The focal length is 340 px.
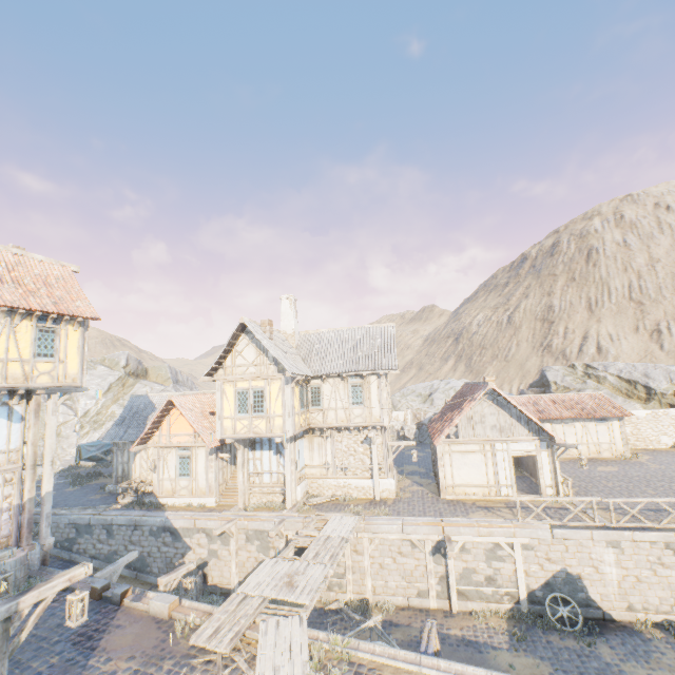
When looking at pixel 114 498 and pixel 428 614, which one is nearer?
pixel 428 614

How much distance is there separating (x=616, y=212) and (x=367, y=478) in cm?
9439

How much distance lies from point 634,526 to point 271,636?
14703 mm

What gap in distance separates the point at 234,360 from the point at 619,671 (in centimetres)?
1874

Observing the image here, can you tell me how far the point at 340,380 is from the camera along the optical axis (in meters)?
19.7

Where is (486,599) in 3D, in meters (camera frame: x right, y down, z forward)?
(6.26, 10.99, 14.16)

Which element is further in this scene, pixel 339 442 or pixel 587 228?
pixel 587 228

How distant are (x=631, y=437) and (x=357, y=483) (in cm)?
2394

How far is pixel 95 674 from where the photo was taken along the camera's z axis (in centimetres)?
792

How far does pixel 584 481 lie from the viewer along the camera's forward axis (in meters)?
19.7

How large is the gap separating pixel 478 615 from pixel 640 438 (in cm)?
2299

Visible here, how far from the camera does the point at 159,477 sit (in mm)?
20031

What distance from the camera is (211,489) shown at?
19.3 metres

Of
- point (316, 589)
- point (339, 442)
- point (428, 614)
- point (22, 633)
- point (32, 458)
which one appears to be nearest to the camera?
point (22, 633)

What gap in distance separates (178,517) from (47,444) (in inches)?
280

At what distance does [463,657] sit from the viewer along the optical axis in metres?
11.8

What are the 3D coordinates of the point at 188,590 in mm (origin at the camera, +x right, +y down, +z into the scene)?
(-5621, 9513, 12711)

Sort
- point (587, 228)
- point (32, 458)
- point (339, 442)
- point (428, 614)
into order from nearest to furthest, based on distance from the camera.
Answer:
1. point (32, 458)
2. point (428, 614)
3. point (339, 442)
4. point (587, 228)

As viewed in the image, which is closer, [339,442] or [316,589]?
[316,589]

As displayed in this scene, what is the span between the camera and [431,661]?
7688 millimetres

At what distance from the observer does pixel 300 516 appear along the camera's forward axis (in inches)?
648

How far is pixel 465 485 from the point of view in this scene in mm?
18047

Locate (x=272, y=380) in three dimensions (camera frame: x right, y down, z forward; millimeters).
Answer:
(-3324, 2189, 17297)
